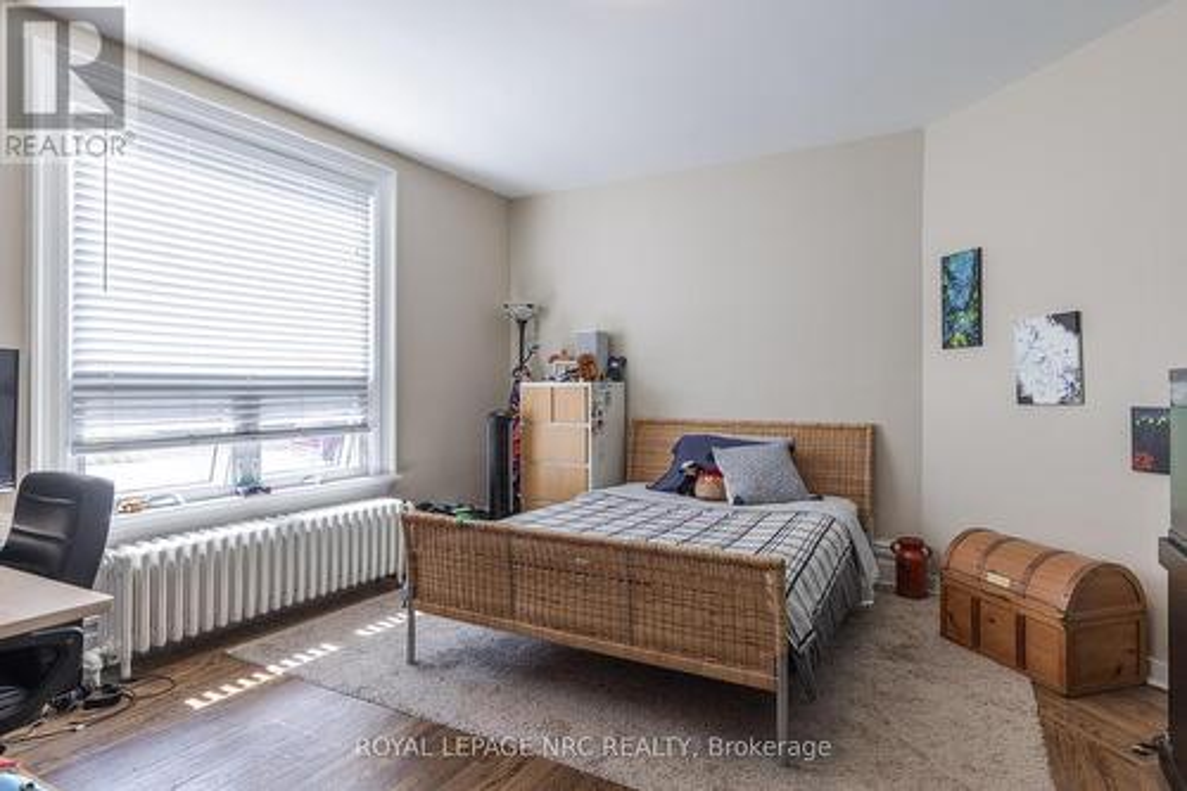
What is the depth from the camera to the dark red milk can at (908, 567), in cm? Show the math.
Edges: (911, 535), (911, 598)
Real size across the line of sight ≈ 36.4 cm
Size in pixels = 598 - 535 = 63 px
Focal length ≈ 630 px
Distance = focal length * real size / size in pixels = 630 * 36.4 / 63 = 364.0 cm
